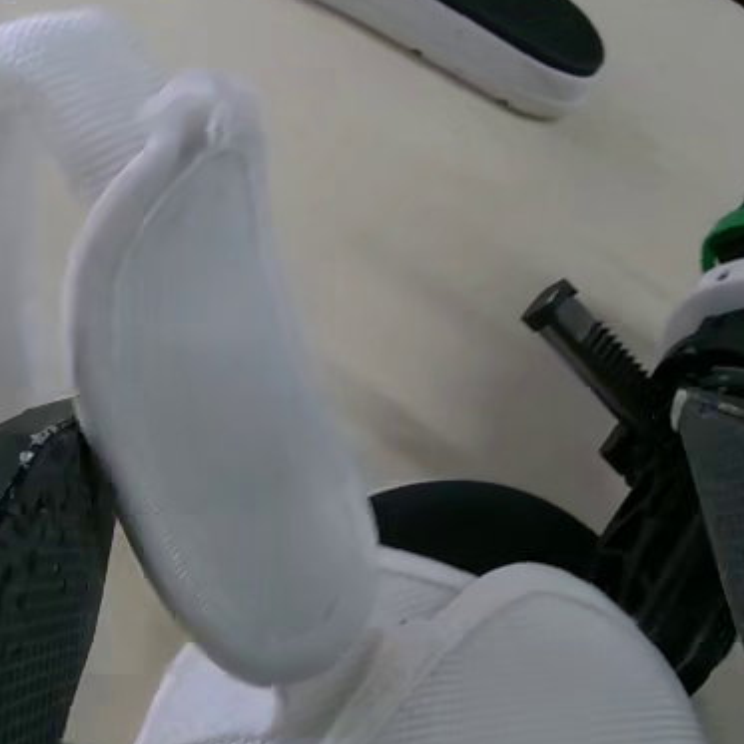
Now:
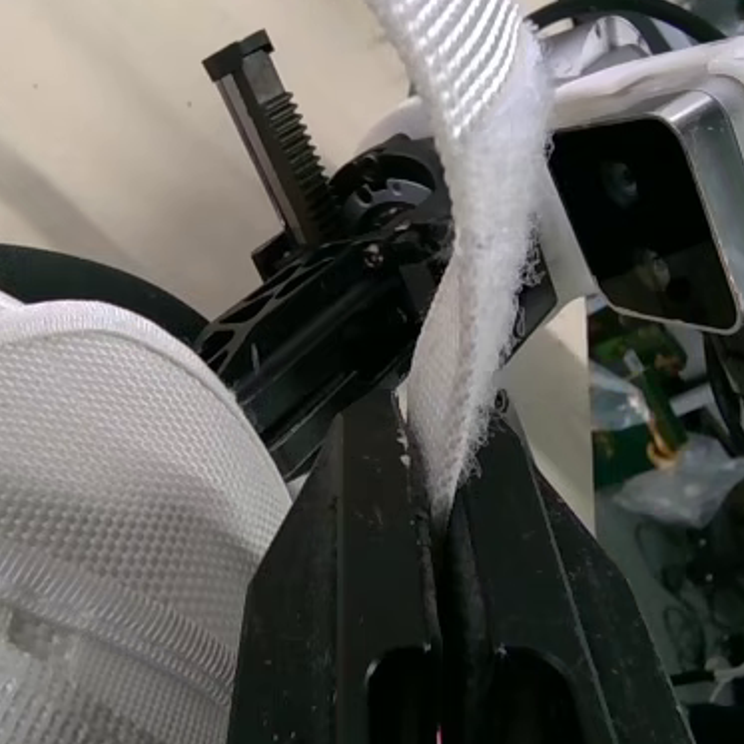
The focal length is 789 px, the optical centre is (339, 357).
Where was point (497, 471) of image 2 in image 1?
on the gripper
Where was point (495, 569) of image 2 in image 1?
on the gripper
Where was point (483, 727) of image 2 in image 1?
on the gripper
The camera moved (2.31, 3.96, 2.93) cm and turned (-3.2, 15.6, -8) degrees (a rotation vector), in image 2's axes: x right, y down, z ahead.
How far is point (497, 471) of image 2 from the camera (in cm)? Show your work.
In image 1: it moves with the camera, so can't triangulate
Depth ~ 7.1 cm
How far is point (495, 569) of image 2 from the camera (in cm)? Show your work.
In image 1: it moves with the camera, so can't triangulate
Depth ~ 6.3 cm
